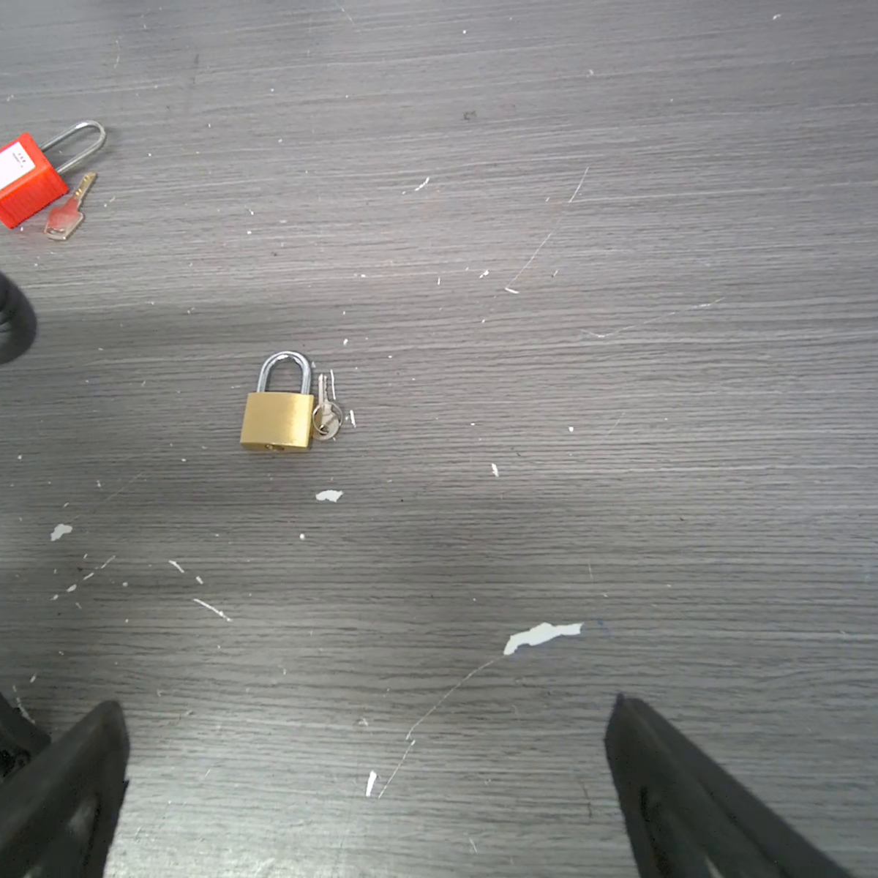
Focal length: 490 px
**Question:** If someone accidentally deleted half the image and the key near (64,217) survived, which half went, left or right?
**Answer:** right

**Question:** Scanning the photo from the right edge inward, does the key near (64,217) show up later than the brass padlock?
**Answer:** yes

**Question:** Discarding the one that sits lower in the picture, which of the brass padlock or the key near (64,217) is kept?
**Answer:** the key

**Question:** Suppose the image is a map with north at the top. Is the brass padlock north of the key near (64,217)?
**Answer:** no

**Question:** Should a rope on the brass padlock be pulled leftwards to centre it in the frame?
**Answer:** no

